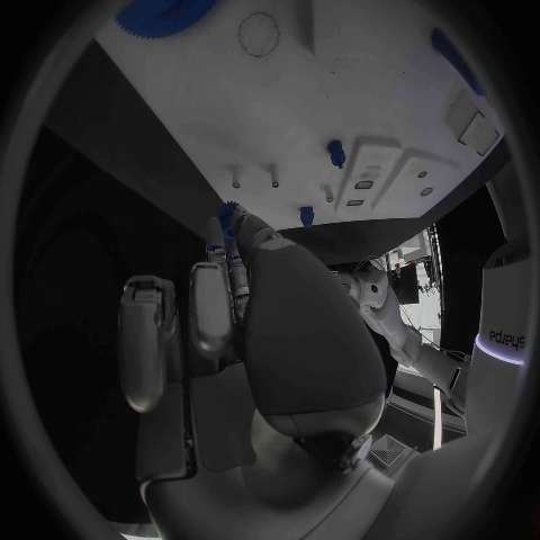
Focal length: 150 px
How far from the camera would you say the surface at (258,123) is? No need to be exact. Answer: 99mm
Where along the depth axis is the surface at (179,123), counting from the camera? No need to be exact. Answer: 85mm
Please tell me the depth of the surface at (253,170) as seen from the camera. No need to be exact. Answer: 146mm
What distance separates the surface at (392,259) from the camera? No need to be exact. Answer: 1295mm
From where this photo was taken, how far away is the surface at (288,142)? No need to be exact. Answer: 117mm
Which is more close to camera, the surface at (387,262) or the surface at (172,171)? Answer: The surface at (172,171)
